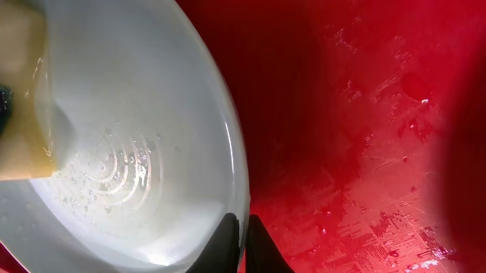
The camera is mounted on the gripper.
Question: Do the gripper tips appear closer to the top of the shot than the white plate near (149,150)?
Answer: no

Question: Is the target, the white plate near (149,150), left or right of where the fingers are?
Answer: left

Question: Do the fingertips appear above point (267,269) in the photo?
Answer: yes

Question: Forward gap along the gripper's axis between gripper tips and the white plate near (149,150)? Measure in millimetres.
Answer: 29 mm

